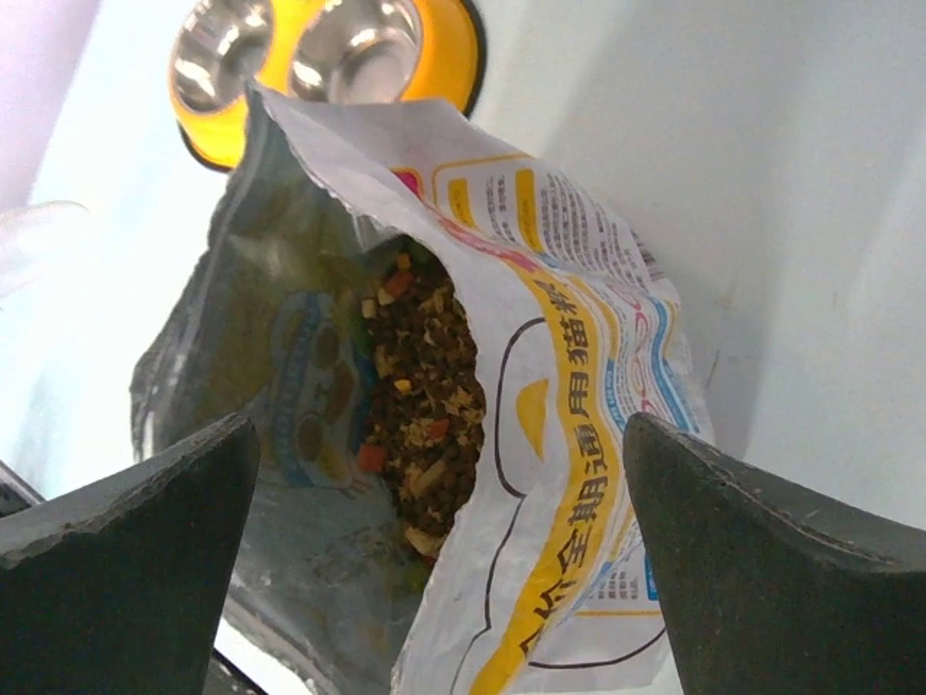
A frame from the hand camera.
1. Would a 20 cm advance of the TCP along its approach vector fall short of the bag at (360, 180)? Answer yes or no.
No.
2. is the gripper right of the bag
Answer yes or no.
Yes.
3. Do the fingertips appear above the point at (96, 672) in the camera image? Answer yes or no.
Yes.
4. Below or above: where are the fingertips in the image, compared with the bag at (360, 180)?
Below.
